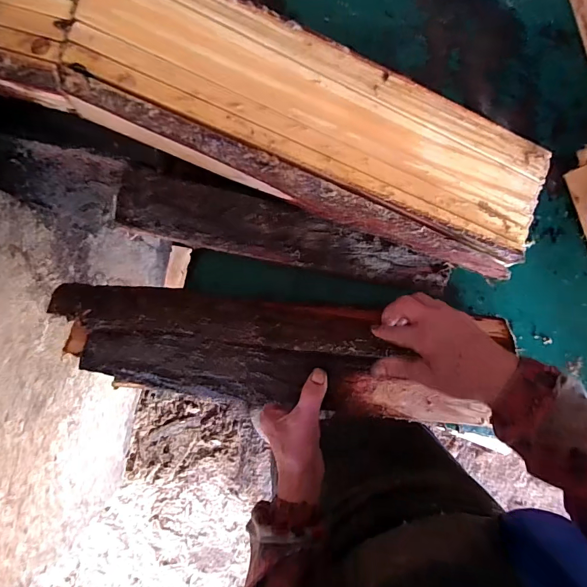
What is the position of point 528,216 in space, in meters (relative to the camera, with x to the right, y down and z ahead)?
(0.280, -0.090, 0.465)

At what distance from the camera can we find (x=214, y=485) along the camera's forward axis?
4.171ft

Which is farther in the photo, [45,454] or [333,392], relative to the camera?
[45,454]

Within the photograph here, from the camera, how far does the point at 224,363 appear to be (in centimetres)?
44.1

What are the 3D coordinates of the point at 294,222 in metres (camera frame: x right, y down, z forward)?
(0.001, -0.087, 0.493)

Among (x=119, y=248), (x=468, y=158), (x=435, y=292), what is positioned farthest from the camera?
(x=119, y=248)

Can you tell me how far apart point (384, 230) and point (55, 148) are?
41.0 cm

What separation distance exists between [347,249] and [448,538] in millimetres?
325

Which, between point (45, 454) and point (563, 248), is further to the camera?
point (45, 454)

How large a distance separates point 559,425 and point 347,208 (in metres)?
0.29

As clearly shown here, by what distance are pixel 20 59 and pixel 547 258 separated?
0.67 metres

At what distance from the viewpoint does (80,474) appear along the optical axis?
2.787 ft

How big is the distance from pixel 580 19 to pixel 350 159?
1.388ft

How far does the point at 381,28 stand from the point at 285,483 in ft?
1.90

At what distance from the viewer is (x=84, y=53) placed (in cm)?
41.1

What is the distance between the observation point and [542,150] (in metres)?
0.47

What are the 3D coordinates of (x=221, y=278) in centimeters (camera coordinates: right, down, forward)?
(-10.0, -1.9, 55.0)

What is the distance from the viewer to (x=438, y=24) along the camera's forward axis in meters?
0.54

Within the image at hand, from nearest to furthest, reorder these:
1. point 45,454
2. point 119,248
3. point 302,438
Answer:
point 302,438, point 45,454, point 119,248

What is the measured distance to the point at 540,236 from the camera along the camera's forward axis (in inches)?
21.24

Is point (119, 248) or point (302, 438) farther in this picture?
point (119, 248)

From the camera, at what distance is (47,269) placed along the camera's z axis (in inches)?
22.72

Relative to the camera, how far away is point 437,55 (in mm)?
534
